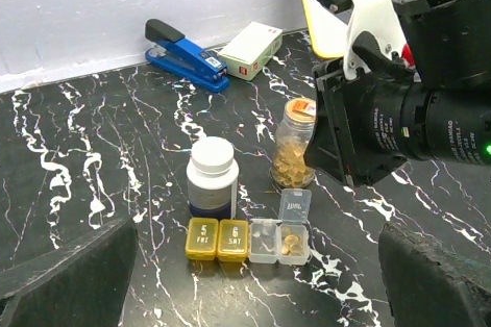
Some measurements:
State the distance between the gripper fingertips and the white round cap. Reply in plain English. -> Approximately 23.6 centimetres.
